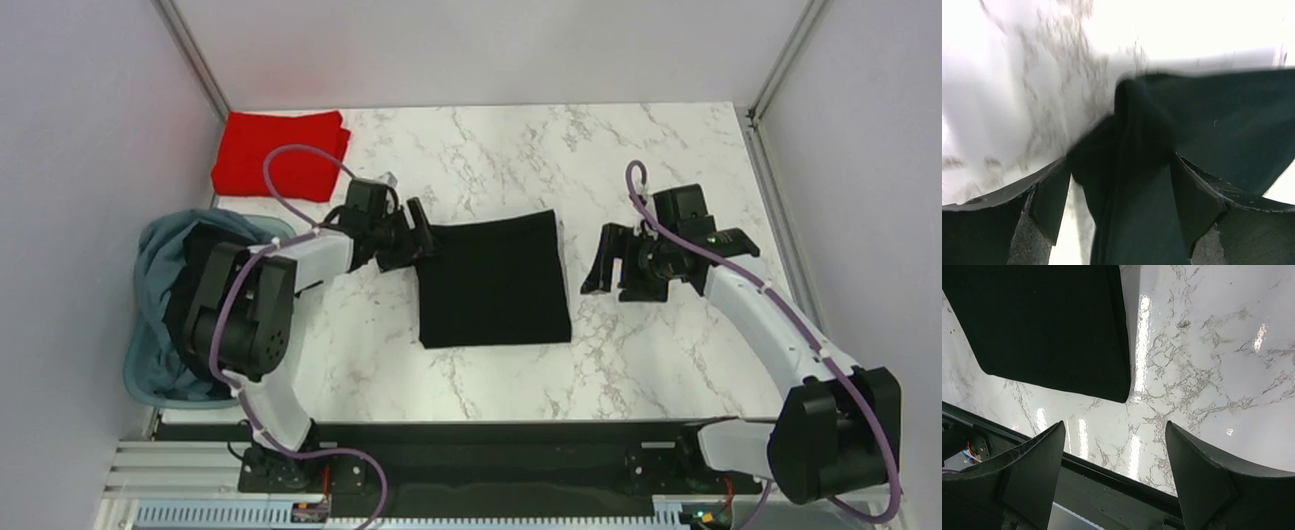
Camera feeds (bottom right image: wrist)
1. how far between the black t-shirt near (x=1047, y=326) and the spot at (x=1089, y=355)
6.7cm
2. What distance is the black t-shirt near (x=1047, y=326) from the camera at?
27.1cm
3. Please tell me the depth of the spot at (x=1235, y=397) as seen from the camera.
21.1cm
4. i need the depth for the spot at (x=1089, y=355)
26.2cm
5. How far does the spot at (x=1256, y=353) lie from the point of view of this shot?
18.9cm
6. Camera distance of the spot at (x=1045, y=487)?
10.9cm
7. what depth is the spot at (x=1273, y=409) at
20.0cm
